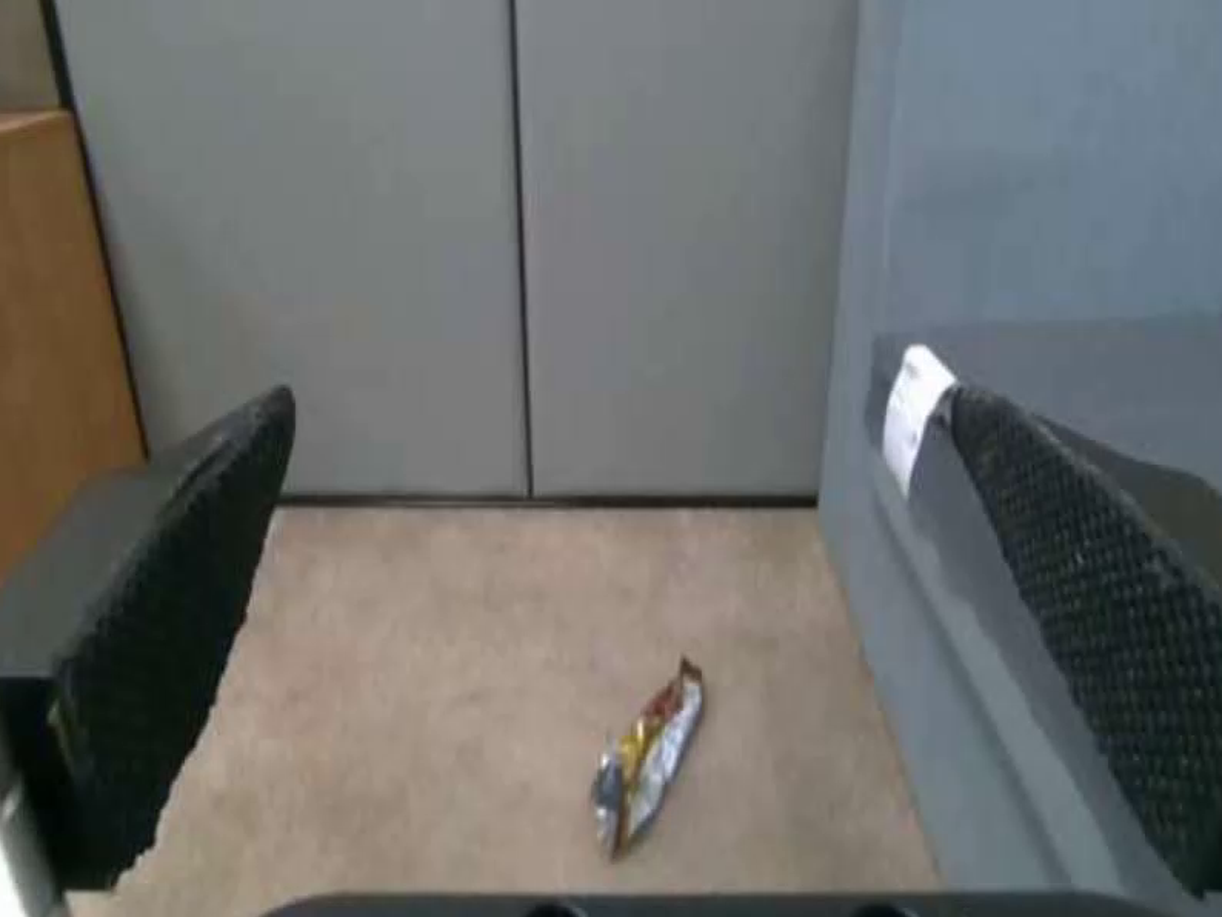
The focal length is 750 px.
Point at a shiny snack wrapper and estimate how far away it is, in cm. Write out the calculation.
Pixel: (639, 766)
Edge pixels: (600, 840), (689, 662)
Span in pixels = √((689 − 600)² + (840 − 662)²) = 199 px
Actual span ≈ 19.7 cm
Distance = focal length × actual span ÷ span in pixels = 750 × 19.7 ÷ 199 = 74.2 cm
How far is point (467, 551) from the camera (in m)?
1.024
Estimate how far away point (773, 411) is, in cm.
103.6
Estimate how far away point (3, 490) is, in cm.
85.0
